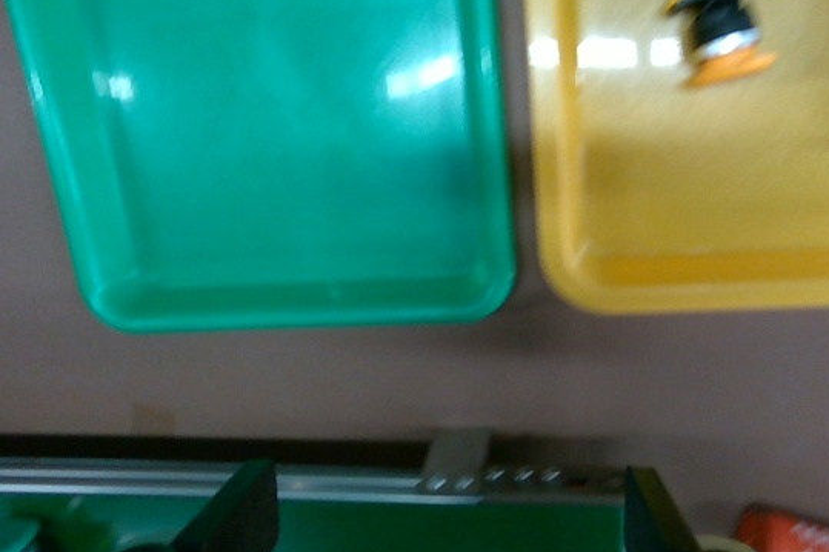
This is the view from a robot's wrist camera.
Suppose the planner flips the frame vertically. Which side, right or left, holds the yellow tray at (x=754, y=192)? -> right
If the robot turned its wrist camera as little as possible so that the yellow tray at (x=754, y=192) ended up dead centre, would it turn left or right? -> right
